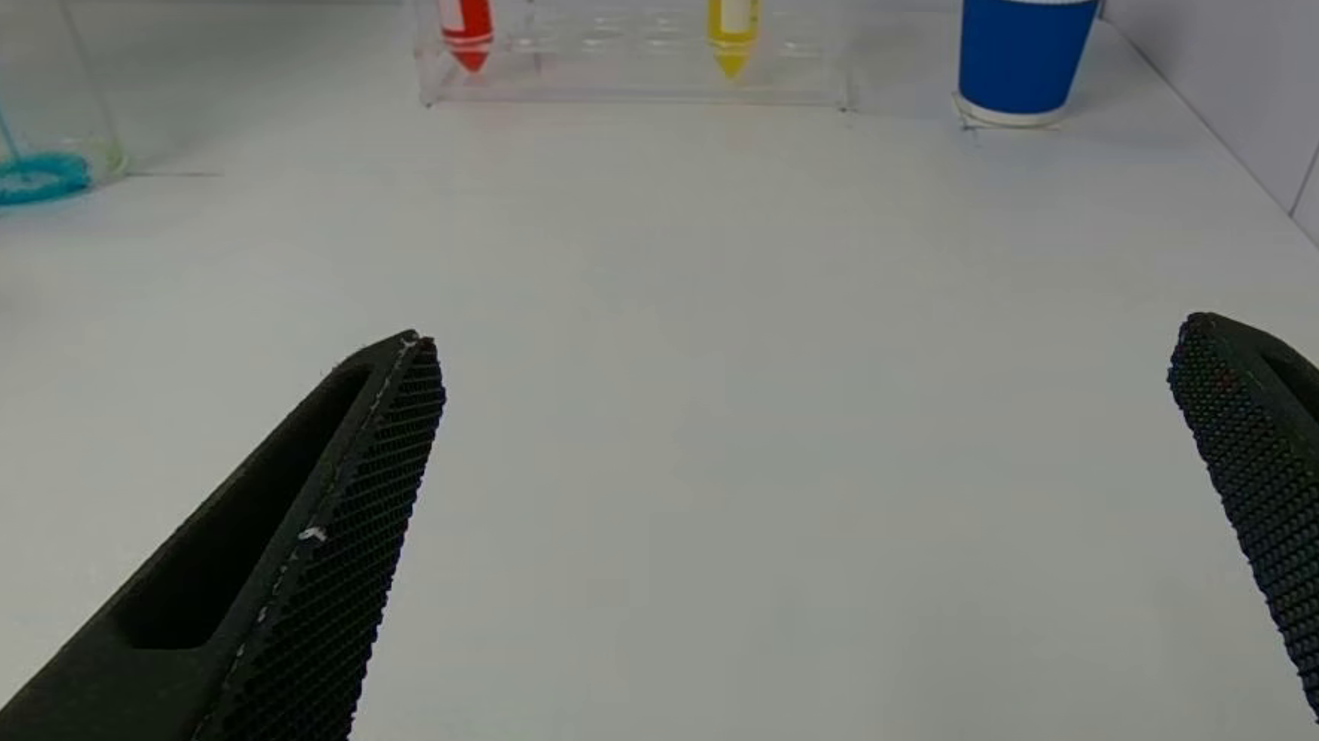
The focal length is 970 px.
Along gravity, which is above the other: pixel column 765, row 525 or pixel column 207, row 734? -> pixel column 207, row 734
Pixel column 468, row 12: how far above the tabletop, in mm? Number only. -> 45
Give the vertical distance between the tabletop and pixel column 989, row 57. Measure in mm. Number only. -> 36
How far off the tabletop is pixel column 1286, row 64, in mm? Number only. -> 53
